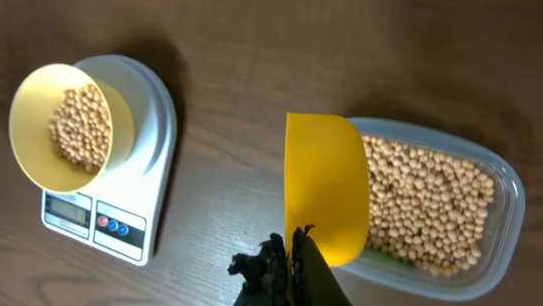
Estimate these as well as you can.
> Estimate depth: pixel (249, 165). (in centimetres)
About 34.5 centimetres
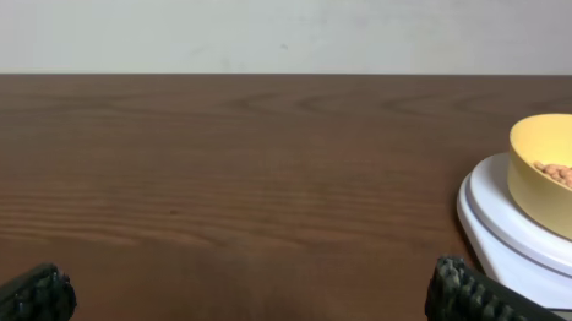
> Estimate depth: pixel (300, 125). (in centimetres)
About 47.7 centimetres
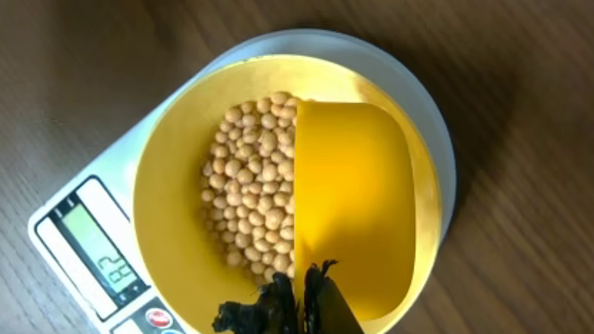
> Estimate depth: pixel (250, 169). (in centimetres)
About 21.1 centimetres
